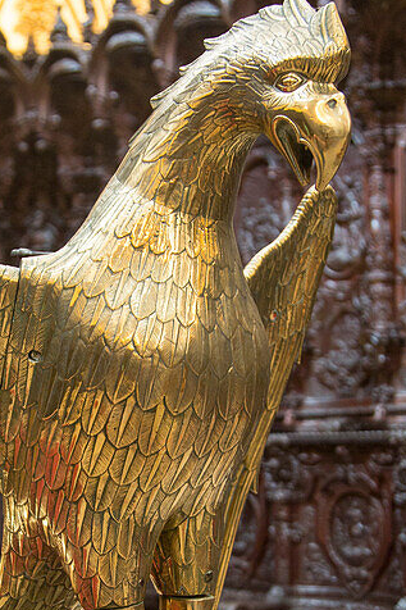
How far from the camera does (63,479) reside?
3.51 feet

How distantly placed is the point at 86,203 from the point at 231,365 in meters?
4.06

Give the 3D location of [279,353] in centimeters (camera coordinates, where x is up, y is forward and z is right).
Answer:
(-6, 132, 9)

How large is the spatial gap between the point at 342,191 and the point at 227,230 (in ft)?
10.3

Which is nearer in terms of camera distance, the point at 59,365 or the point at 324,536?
the point at 59,365

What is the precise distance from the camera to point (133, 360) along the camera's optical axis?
1.05 m

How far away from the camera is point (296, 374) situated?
4.26 meters

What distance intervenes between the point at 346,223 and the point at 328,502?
1055 mm

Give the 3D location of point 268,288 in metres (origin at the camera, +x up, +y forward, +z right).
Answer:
(0.02, 1.31, 0.08)

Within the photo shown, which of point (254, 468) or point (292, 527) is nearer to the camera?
point (254, 468)

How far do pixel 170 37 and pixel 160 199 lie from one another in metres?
3.35

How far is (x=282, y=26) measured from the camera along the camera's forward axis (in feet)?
3.80

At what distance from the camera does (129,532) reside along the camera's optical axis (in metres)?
1.07

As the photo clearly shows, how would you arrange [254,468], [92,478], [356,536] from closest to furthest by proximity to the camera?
[92,478] < [254,468] < [356,536]

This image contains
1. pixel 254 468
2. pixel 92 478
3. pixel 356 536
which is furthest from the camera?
pixel 356 536

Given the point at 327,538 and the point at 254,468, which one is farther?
the point at 327,538

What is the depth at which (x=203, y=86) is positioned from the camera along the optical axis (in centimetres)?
115

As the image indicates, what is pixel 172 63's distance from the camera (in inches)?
173

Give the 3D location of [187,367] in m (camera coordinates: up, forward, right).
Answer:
(-0.06, 1.06, -0.01)

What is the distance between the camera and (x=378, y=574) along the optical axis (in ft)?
13.2

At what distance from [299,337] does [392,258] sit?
9.41 ft

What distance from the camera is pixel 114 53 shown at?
14.8 ft

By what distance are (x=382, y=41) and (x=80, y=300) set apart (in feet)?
10.9
